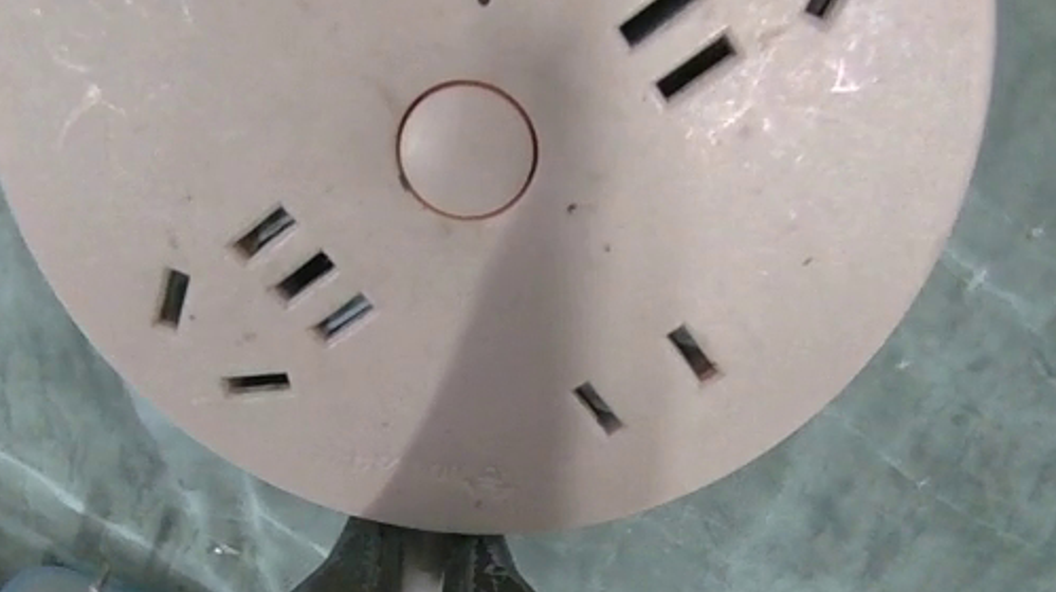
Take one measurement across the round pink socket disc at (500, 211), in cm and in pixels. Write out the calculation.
Real size ≈ 9.8 cm
Endpoints: (13, 211), (955, 211)
Size in pixels = 955 - 13 = 942 px
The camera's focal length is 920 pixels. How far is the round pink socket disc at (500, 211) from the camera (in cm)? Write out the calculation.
Distance = focal length · real size / size in pixels = 920 · 9.8 / 942 = 9.6 cm
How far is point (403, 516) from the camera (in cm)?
11.5
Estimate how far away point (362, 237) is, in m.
0.097
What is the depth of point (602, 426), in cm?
10.7
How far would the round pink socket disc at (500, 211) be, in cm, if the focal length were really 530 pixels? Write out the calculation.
Distance = focal length · real size / size in pixels = 530 · 9.8 / 942 = 5.5 cm
